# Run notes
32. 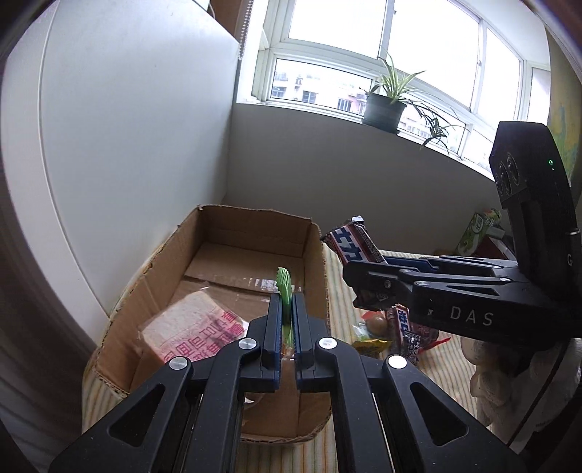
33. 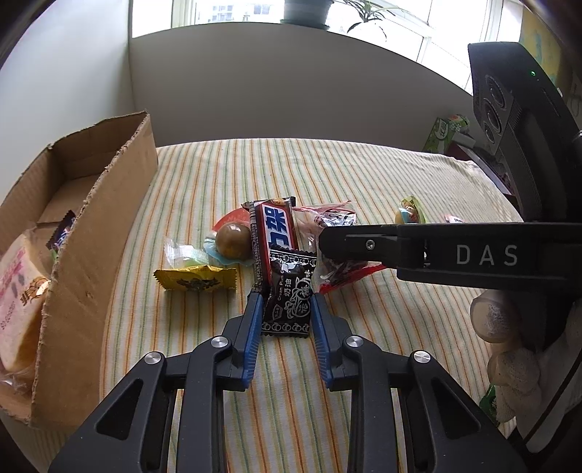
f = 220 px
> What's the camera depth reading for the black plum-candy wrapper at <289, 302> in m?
0.117 meters
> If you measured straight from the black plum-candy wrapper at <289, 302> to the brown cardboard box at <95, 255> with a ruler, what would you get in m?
0.117 meters
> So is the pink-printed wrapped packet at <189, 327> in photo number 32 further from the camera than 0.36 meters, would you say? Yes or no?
No
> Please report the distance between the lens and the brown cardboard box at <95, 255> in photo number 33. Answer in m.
0.094 meters
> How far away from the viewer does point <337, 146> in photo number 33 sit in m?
0.266 meters
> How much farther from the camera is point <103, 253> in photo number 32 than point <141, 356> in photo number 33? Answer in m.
0.073 meters
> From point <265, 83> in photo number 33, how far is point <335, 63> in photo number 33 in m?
0.218 meters
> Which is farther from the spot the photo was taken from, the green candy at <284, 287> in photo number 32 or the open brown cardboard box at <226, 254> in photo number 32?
The open brown cardboard box
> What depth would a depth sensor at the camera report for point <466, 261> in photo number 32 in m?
0.127 meters
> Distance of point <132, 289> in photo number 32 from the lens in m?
0.158 meters
